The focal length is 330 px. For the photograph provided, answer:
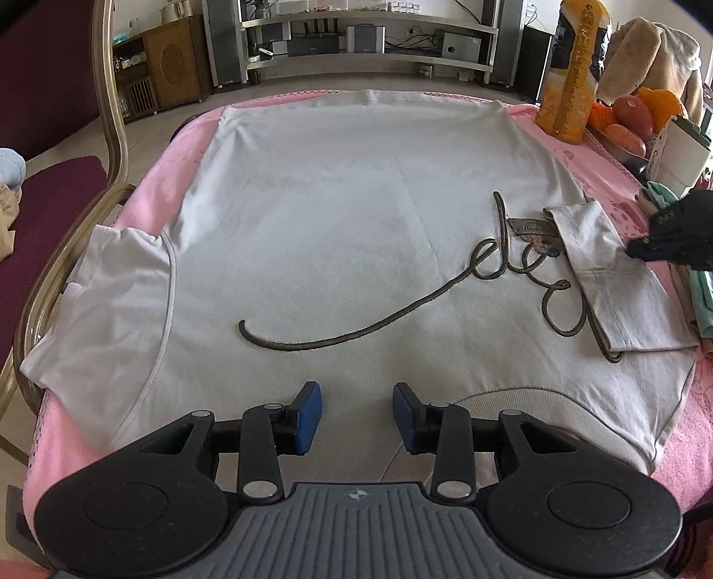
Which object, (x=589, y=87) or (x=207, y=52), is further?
(x=207, y=52)

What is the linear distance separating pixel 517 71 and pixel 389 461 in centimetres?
260.8

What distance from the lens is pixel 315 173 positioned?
0.879 feet

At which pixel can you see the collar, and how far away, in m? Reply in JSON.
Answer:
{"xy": [503, 401], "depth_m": 0.150}

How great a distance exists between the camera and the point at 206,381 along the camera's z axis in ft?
0.53

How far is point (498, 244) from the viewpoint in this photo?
0.708 ft

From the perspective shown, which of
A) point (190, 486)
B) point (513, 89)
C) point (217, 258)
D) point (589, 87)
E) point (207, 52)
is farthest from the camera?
point (513, 89)

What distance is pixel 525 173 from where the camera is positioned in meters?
0.28

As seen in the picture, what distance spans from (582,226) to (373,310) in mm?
193

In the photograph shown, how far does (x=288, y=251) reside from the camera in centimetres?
21.4

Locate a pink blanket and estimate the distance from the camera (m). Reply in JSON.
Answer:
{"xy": [151, 187], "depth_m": 0.317}

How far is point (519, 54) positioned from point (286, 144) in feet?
7.81

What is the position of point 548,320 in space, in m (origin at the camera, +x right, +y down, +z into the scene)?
(0.114, 0.003, 0.177)

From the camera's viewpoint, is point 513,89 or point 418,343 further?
point 513,89

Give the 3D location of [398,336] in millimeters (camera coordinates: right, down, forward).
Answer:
(21, 11, 176)

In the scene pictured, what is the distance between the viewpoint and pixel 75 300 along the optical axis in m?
0.18

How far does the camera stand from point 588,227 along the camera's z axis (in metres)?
0.22

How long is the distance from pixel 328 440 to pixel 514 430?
0.298 ft

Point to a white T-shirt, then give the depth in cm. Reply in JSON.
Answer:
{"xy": [338, 214], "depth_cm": 23.5}

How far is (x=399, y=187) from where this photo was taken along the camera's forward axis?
254mm
